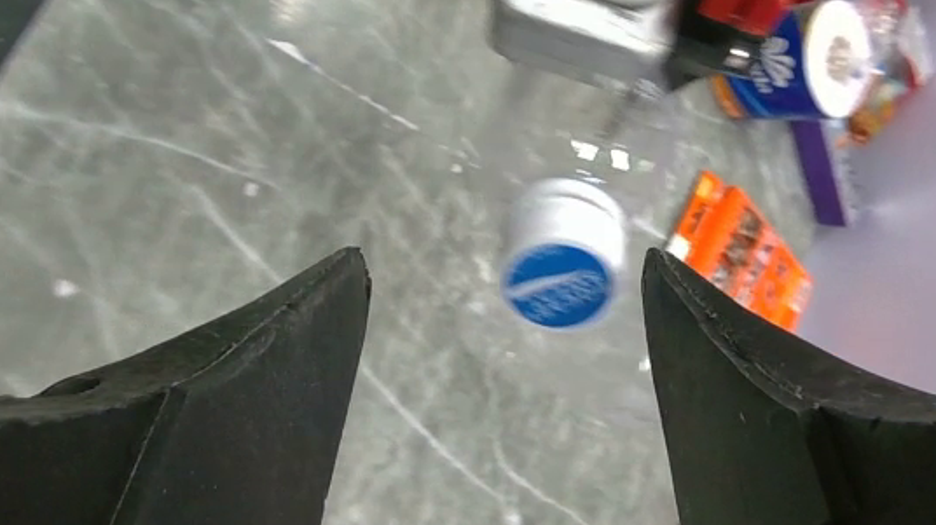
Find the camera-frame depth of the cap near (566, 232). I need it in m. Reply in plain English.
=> The cap near (566, 232) appears at a camera distance of 0.152 metres.
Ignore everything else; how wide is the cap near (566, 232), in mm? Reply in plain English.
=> Side to side, the width of the cap near (566, 232) is about 27 millimetres.
